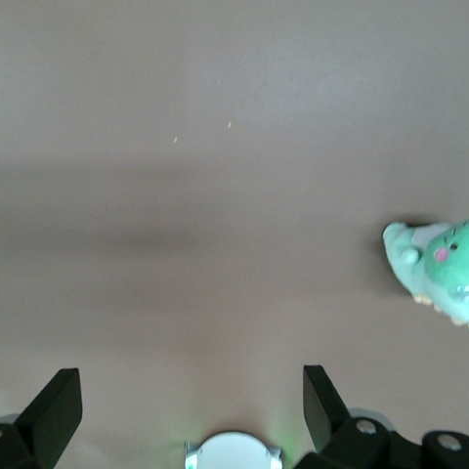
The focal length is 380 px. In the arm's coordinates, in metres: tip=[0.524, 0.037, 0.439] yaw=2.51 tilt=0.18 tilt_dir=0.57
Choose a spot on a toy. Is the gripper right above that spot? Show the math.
Toy: pixel (463, 269)
Going straight down, the gripper lands at: (225, 194)
Error right in the picture: about 0.279 m
Error up in the picture: about -0.060 m
Picture right, in the arm's axes = (cos(yaw), sin(yaw)) = (cos(2.51), sin(2.51)) = (-0.807, 0.590)
Picture up, in the arm's axes = (-sin(yaw), cos(yaw)) = (-0.590, -0.807)
Move = error right * picture right + error up * picture up = 0.279 * (-0.807, 0.590) + (-0.060) * (-0.590, -0.807) = (-0.190, 0.213) m
Target = tip + move = (0.524, 0.037) + (-0.190, 0.213) = (0.334, 0.250) m
Distance to move = sqrt((-0.190)^2 + 0.213^2) = 0.285 m
Lined up (within 0.02 m)? 0.285 >= 0.02, so no
